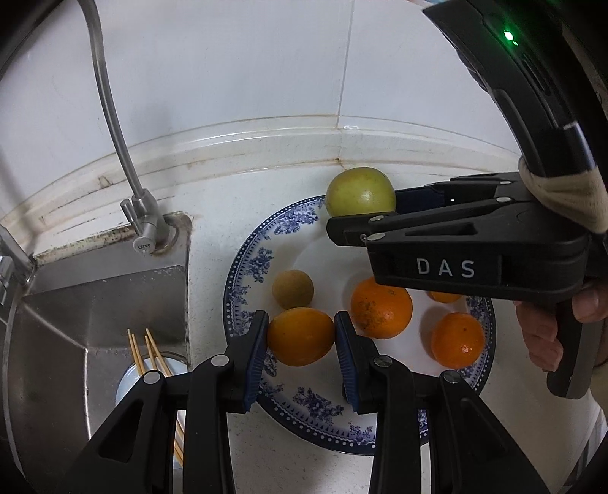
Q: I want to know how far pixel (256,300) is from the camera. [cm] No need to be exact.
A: 15 cm or so.
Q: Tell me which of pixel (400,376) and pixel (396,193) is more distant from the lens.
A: Looks like pixel (396,193).
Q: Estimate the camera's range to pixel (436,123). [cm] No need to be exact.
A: Approximately 27 cm.
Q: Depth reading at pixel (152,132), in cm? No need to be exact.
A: 20 cm from the camera.
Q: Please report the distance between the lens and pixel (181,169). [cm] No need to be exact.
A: 23 cm from the camera.
